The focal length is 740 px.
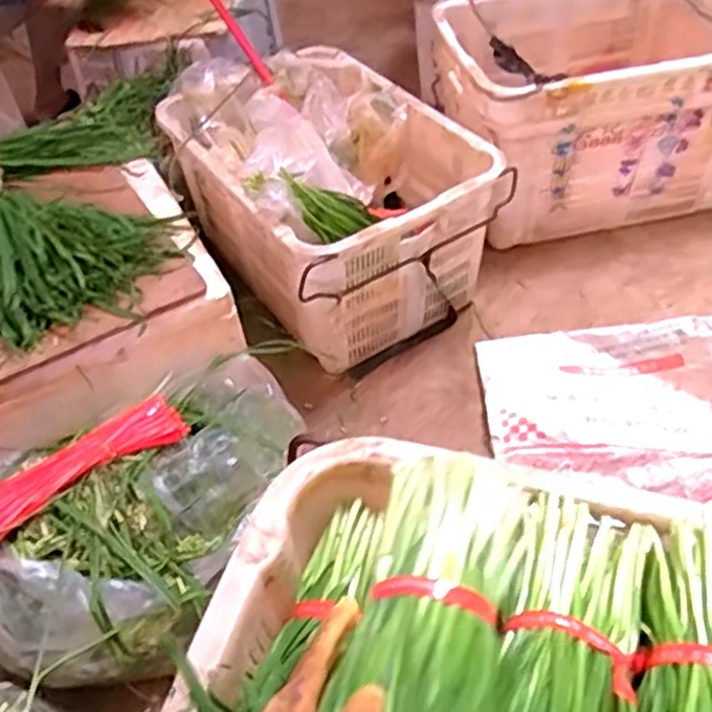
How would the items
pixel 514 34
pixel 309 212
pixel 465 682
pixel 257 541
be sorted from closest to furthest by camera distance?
pixel 465 682, pixel 257 541, pixel 309 212, pixel 514 34

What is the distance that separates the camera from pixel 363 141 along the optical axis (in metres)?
1.725

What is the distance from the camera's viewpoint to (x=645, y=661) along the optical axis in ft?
1.554

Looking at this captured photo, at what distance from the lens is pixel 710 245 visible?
1925 mm

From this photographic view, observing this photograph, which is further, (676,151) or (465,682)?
(676,151)

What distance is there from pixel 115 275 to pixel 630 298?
1191mm

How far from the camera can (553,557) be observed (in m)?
0.498

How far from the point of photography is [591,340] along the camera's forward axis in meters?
1.635

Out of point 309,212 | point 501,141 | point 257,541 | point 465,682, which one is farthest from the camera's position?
point 501,141

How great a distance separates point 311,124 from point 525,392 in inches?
30.81

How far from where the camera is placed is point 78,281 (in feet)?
4.077

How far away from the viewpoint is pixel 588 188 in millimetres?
1815

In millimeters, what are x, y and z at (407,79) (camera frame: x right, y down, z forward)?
(187, -1000, 2688)

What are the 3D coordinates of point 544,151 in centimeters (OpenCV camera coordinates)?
(42.9, -46.4, 168.9)

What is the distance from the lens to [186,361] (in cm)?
132.5

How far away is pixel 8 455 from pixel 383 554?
93.9cm

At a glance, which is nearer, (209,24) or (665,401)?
(665,401)

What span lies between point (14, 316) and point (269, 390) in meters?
0.437

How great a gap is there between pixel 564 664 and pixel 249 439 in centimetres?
82.8

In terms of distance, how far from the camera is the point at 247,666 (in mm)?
521

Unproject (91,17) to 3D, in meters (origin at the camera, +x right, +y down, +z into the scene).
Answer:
(-0.728, -0.933, 2.051)

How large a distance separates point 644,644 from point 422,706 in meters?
0.170
